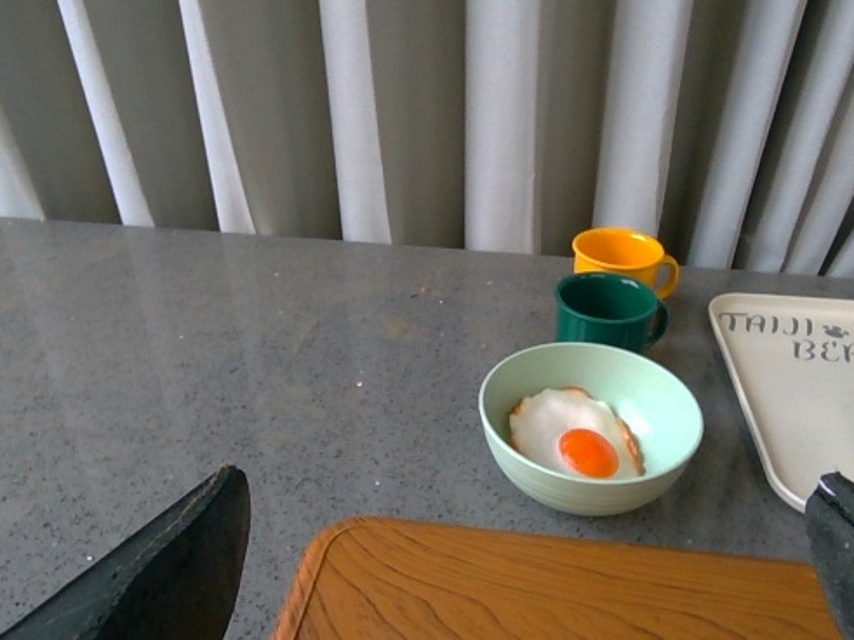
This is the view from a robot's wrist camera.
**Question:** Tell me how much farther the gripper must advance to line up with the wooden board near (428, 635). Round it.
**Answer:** Ignoring sideways offset, the wooden board near (428, 635) is ahead of the fingertips along the gripper's pointing direction by 5in.

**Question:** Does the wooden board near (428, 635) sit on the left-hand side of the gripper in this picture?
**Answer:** yes

